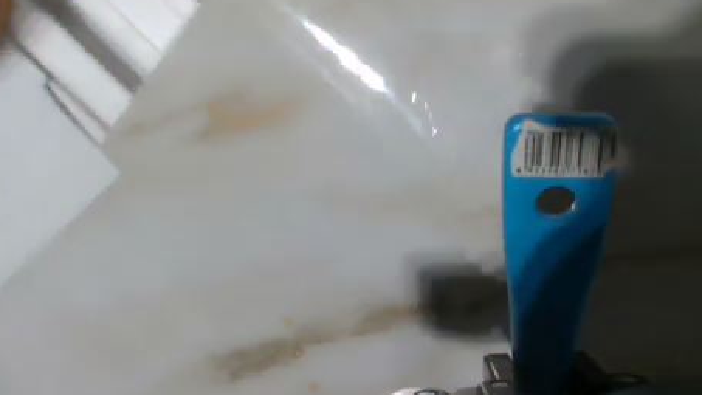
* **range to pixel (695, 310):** 26cm
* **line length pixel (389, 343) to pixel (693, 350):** 12cm
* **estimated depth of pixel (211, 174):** 28cm
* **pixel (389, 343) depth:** 28cm
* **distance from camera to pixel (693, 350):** 27cm
